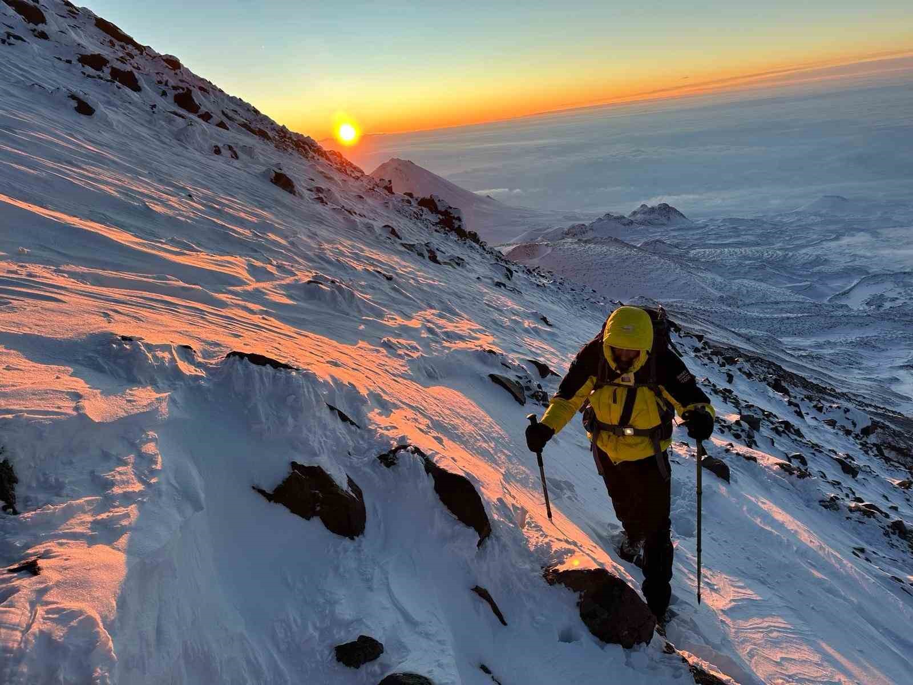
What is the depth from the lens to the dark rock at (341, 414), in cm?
524.2
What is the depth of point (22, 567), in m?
2.63
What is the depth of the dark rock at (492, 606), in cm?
403.1
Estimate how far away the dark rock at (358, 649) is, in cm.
319.1
